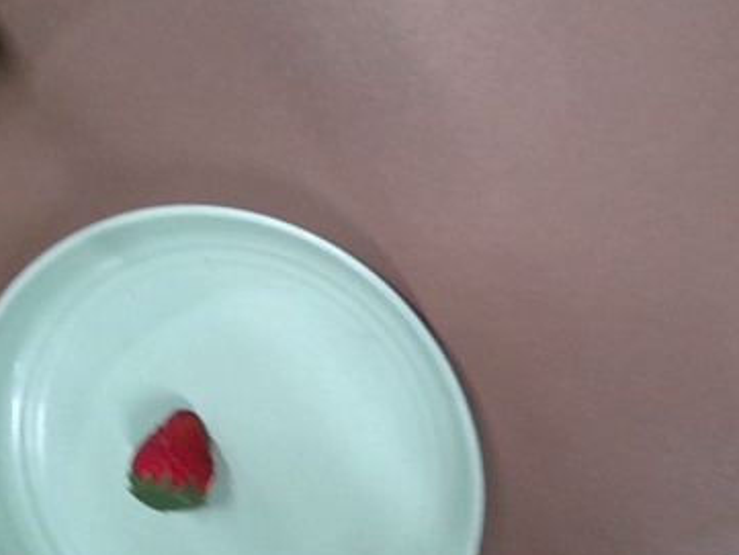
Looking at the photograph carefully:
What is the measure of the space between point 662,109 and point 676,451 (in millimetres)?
120

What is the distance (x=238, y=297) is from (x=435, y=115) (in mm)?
97

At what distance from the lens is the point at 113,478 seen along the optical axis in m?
0.312

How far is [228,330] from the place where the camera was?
11.81 inches

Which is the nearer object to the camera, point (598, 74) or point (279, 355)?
point (598, 74)

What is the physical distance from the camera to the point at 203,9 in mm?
296

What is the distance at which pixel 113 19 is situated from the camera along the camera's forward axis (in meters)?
0.301

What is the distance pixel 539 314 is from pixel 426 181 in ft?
0.204

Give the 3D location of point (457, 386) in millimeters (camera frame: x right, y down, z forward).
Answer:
(30, 37, 264)

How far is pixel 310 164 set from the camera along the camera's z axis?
0.294m

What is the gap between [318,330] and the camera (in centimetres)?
29.3

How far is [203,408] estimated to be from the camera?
305mm

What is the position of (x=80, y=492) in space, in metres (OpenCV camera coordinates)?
(-0.116, 0.086, 0.313)

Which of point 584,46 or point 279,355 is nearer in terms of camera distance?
point 584,46

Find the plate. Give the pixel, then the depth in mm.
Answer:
[344,373], 293 mm

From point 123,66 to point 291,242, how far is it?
9.3 cm

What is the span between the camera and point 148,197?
306mm
